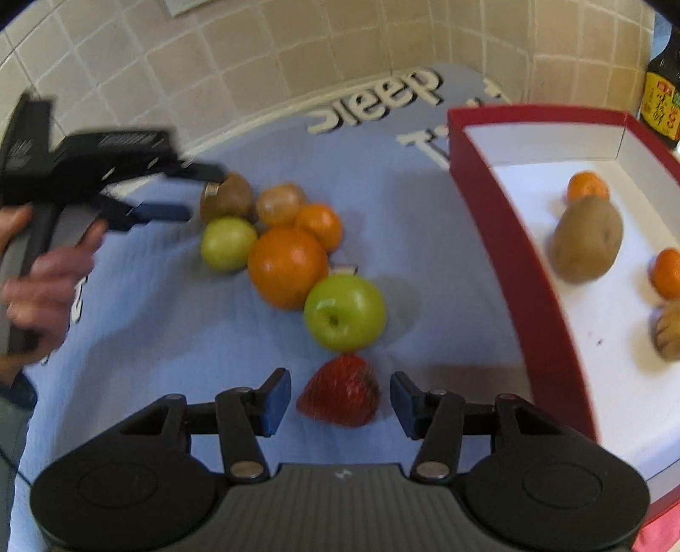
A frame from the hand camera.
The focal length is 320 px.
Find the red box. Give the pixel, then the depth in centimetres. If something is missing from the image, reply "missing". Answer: (x=523, y=255), 15.5 centimeters
